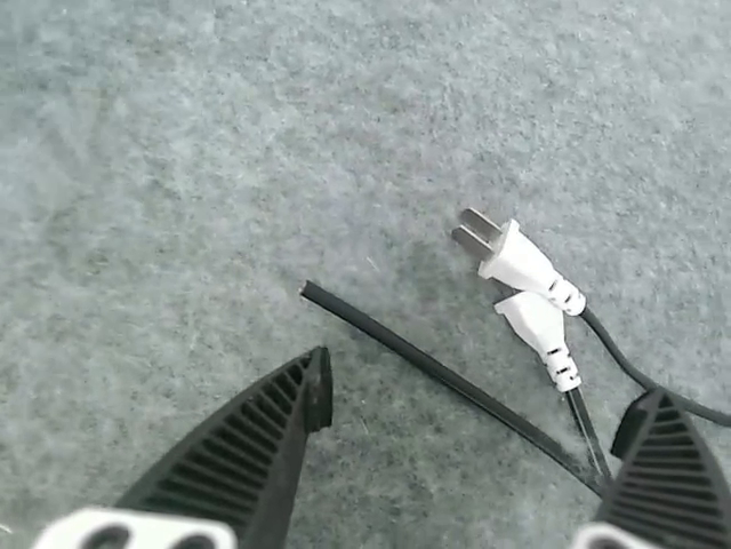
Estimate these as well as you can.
Comparing how far point (144, 169) and point (21, 507) are from the camera, the nearer is point (21, 507).
The actual distance between point (621, 45) and the two-prong plug at (513, 255) is close to fifteen centimetres.
From the viewpoint of this photo, the two-prong plug at (513, 255) is sixteen centimetres away.
The distance between the lens and point (675, 507) is eight centimetres.
The camera sees point (387, 367) at a depth of sixteen centimetres.
